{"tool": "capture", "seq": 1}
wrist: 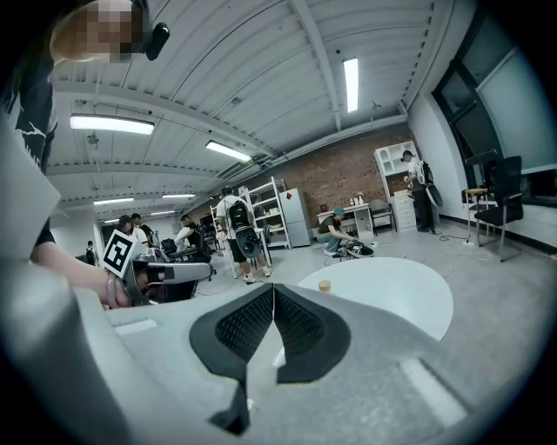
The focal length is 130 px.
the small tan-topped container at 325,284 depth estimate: 28 cm.
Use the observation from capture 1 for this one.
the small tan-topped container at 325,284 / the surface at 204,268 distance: 26 cm.
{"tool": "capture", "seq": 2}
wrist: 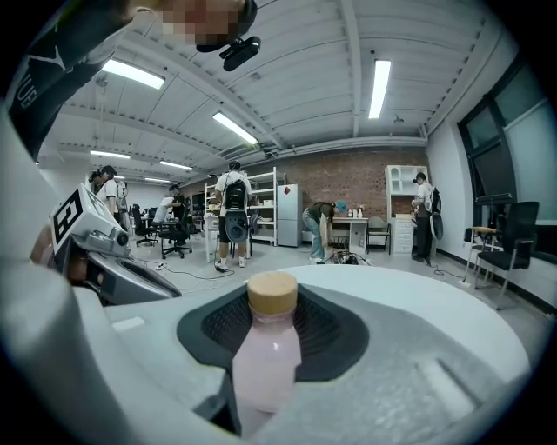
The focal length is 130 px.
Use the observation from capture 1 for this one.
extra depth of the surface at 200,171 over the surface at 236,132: 123 cm.
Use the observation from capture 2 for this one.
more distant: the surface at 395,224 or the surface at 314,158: The surface at 314,158.
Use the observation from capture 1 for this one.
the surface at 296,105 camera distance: 200 cm.
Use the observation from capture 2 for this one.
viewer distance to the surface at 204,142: 319 cm.
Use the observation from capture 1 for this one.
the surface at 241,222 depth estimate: 186 cm.
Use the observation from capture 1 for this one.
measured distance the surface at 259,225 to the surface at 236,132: 282 cm.
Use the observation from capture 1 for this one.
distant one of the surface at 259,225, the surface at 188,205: The surface at 188,205.
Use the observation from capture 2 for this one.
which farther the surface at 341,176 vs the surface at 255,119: The surface at 341,176.
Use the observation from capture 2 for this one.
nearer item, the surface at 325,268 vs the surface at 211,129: The surface at 325,268.
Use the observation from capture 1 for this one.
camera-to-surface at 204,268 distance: 21 cm.
